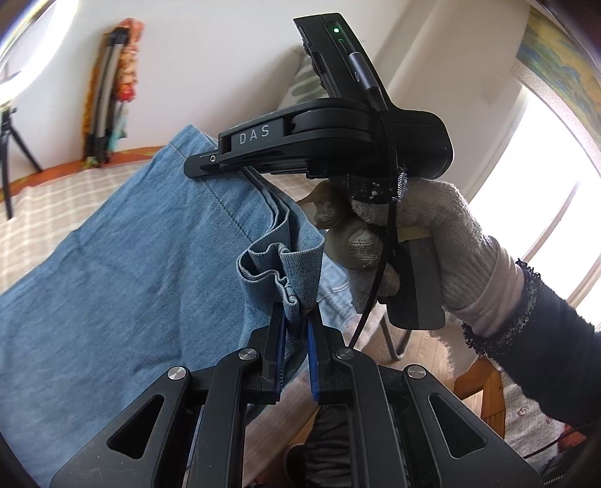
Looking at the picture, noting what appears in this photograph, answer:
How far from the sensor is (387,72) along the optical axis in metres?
0.825

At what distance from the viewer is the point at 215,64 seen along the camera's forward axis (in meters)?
0.396

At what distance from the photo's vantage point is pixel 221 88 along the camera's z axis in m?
0.464

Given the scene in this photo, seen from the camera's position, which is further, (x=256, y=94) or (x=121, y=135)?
(x=256, y=94)

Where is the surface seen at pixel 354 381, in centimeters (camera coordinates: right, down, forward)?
(1.8, 4.1, 6.2)

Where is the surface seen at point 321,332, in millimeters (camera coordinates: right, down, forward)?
(10, 35, 92)

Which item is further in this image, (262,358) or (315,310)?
(315,310)

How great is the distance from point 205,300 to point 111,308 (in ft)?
0.322

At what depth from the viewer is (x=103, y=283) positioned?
164 mm

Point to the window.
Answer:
[541,210]

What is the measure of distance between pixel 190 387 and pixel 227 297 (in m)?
0.100

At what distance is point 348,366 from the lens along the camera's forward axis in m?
0.070

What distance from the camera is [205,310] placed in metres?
0.156

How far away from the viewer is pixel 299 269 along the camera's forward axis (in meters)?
0.104

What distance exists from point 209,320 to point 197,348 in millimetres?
23

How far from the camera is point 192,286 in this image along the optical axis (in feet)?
0.542

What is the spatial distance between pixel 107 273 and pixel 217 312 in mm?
129

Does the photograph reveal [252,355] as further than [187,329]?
No
